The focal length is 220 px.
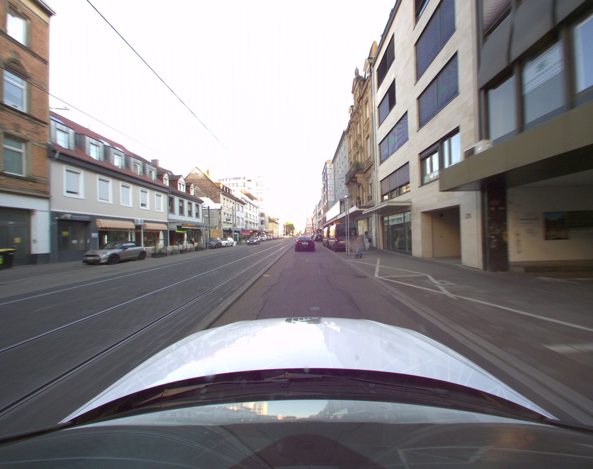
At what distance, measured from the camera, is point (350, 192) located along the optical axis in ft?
93.2

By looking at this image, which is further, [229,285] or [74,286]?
[74,286]

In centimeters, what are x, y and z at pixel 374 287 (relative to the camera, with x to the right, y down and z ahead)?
(221, 160, 666)

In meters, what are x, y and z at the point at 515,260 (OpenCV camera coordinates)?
(7.74, 0.97, 8.00)

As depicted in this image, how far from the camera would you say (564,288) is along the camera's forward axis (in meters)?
5.52

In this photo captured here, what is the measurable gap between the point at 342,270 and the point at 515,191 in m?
6.98

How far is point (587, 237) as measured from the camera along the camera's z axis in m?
7.97

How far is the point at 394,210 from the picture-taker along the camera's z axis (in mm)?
16221

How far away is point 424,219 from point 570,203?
535cm

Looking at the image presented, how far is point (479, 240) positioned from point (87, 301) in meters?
12.3

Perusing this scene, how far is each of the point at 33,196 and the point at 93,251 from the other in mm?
4586

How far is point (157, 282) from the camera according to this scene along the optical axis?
7344 mm

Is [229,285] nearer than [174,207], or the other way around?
[229,285]

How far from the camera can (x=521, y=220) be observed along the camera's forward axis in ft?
26.3

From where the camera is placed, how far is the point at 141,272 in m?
9.72

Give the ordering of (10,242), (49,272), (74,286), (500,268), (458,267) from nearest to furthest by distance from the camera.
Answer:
1. (74,286)
2. (500,268)
3. (458,267)
4. (49,272)
5. (10,242)

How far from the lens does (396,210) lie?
15868 mm

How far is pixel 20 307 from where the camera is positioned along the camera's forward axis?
4.99 meters

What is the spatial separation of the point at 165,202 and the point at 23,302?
2367cm

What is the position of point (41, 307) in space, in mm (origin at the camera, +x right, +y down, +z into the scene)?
(-5731, 1624, 4898)

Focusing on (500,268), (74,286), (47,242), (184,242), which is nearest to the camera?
(74,286)

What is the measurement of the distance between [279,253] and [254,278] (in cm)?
1094

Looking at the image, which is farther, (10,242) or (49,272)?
(10,242)
